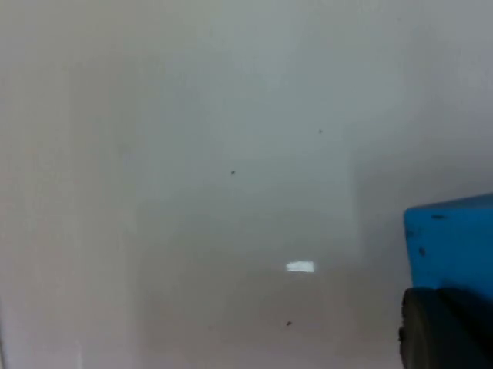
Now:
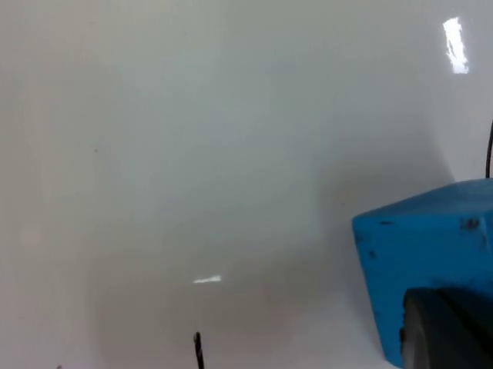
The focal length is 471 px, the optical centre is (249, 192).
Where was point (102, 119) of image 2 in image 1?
[319, 103]
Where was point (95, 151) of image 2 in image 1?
[314, 132]
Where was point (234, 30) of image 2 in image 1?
[436, 14]
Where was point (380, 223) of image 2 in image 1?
moved
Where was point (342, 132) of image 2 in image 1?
out of view
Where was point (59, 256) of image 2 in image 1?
[285, 227]
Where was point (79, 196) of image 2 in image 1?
[301, 174]
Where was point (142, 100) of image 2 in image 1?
[353, 85]
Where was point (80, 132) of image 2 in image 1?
[301, 116]
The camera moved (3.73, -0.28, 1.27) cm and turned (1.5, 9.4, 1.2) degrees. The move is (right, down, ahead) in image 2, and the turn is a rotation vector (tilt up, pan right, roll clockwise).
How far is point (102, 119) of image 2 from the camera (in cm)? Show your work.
In image 1: (319, 103)
Lens distortion: small
Without the rotation = (319, 103) rotated by (-1.5, -9.4, -1.2) degrees = (239, 116)
Shift in x = 239 - 102 = 137 px
Pixels from centre = 239 - 249 = -10 px
Depth = (focal length * move right - pixels from centre * move ahead) / shift = (471 * 3.73 - (-10) * 1.27) / 137 = (1756.83 - (-12.7)) / 137 = 1769.53 / 137 = 12.9 cm
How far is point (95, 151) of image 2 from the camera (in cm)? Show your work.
In image 1: (314, 132)
Lens distortion: small
Without the rotation = (314, 132) rotated by (-1.5, -9.4, -1.2) degrees = (235, 144)
Shift in x = 235 - 95 = 140 px
Pixels from centre = 235 - 249 = -14 px
Depth = (focal length * move right - pixels from centre * move ahead) / shift = (471 * 3.73 - (-14) * 1.27) / 140 = (1756.83 - (-17.78)) / 140 = 1774.61 / 140 = 12.7 cm
